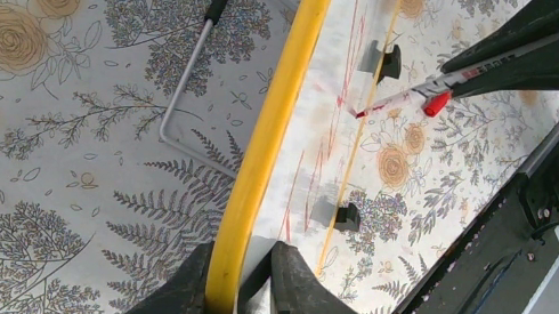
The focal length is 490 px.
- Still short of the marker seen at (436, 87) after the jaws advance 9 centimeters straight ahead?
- yes
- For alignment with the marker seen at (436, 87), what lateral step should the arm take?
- 11.0 centimeters right
